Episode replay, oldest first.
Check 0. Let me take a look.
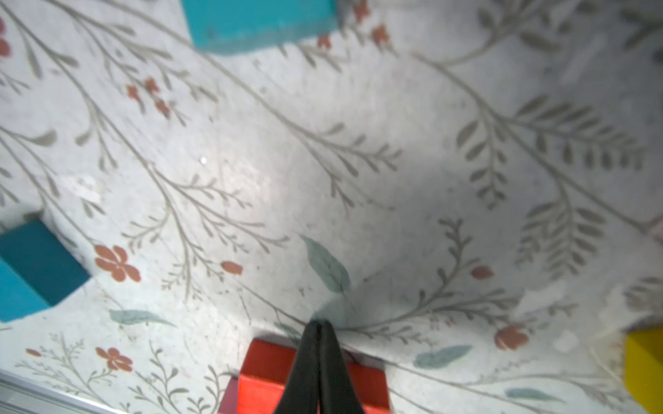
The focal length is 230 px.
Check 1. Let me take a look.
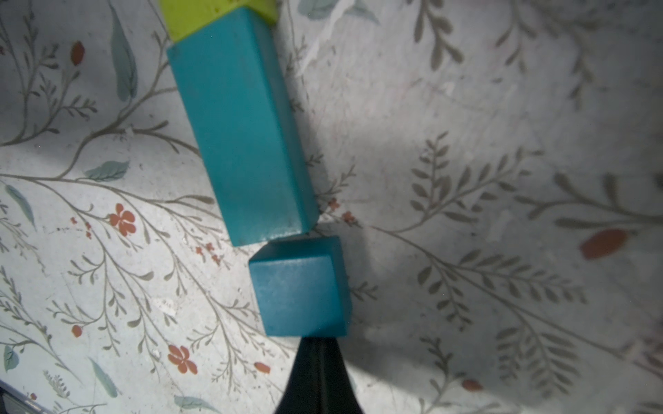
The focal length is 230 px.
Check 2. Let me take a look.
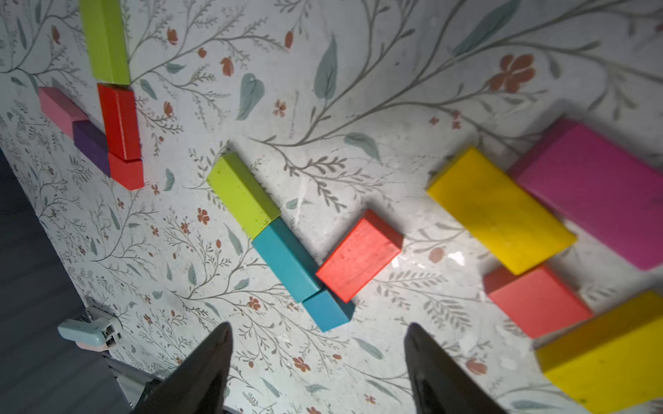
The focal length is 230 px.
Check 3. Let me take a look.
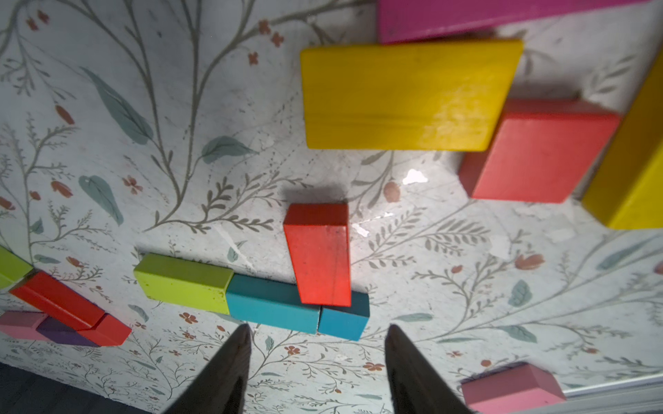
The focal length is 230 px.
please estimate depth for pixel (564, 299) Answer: 132 mm
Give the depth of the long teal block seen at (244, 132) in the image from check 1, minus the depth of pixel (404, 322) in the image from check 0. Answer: -21 mm
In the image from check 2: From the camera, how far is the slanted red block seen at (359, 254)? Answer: 150 mm
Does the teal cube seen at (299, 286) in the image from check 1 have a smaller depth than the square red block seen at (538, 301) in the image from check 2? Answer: yes
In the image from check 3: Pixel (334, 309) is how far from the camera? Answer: 146 mm
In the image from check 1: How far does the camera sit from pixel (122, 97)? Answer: 93 mm
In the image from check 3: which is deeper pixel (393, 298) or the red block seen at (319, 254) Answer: pixel (393, 298)
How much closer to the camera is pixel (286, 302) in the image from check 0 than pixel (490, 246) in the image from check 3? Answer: 27 mm
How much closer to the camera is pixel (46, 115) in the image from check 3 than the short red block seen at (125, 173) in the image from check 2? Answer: 124 mm
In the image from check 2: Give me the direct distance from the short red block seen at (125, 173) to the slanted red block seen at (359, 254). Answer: 244 mm
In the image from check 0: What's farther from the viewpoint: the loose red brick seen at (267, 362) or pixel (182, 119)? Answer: the loose red brick seen at (267, 362)
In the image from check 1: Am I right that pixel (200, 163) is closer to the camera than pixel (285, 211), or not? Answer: no
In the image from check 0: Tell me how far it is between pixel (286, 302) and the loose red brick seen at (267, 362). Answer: 27 mm
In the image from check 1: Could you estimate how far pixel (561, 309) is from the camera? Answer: 71 mm
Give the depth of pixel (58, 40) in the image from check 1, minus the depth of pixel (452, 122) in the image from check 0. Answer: 35 mm
